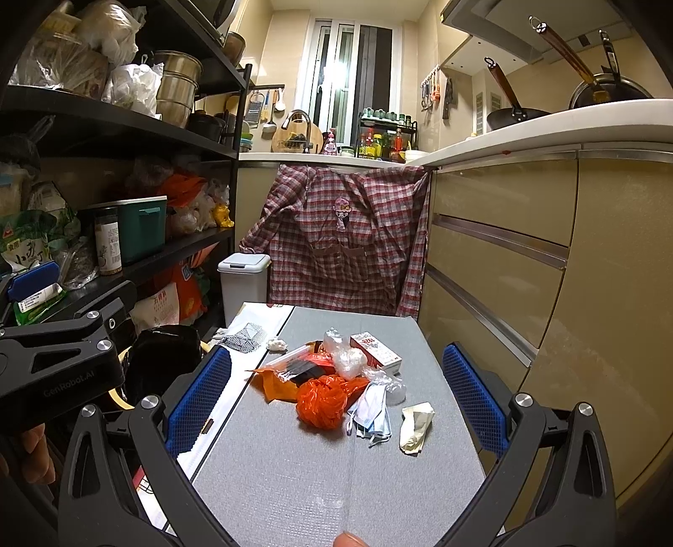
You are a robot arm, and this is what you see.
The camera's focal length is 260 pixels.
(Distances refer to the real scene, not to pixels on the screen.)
Distance of point (543, 203) relative to point (251, 413)?
=> Roughly 0.610 m in a straight line.
Ranking point (202, 266) and point (265, 128) by distance from the camera, which comes out farther?
=> I think point (265, 128).
Need depth of point (268, 158) from the camera.
=> 1.127 m or so.
Tell me the distance between the camera and point (373, 480).
=> 0.264 m.
Between point (373, 480) and point (202, 266), how far is it?
=> Estimated: 1.161 m.
